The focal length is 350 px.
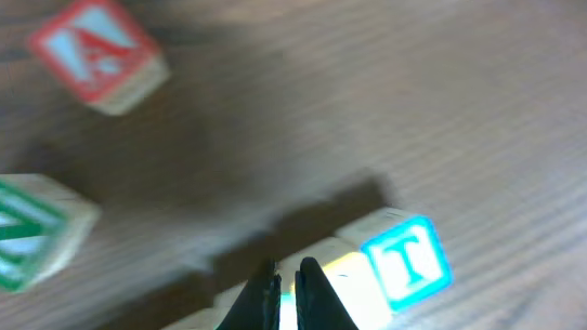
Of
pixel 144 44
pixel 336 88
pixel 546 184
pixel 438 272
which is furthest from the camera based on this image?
pixel 546 184

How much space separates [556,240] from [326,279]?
0.173 meters

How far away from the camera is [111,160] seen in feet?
0.472

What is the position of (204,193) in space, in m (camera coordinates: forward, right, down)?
(0.152, -0.039, 0.012)

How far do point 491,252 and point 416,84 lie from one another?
0.094 m

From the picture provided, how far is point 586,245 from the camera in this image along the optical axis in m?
0.196

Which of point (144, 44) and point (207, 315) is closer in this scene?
point (144, 44)

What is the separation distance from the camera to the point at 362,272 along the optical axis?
0.135 m

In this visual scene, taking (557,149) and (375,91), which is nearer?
(375,91)

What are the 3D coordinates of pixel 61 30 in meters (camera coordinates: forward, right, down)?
(0.113, -0.078, -0.045)

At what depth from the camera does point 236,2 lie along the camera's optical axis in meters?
0.156

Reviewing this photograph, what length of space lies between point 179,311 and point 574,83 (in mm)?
236

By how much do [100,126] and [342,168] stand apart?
107 millimetres

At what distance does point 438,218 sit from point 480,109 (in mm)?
61

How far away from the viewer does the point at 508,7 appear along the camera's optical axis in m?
0.188

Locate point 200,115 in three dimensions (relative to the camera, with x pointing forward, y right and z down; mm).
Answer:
(152, -40, -22)

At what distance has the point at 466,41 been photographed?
0.182 metres

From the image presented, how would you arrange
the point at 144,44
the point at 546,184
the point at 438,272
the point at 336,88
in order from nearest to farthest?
the point at 144,44, the point at 438,272, the point at 336,88, the point at 546,184

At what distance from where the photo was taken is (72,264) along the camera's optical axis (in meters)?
0.140

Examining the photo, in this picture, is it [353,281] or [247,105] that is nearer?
[353,281]

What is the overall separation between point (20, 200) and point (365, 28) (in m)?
0.157

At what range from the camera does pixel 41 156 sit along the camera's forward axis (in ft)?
0.453

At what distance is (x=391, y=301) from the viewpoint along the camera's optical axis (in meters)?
0.138
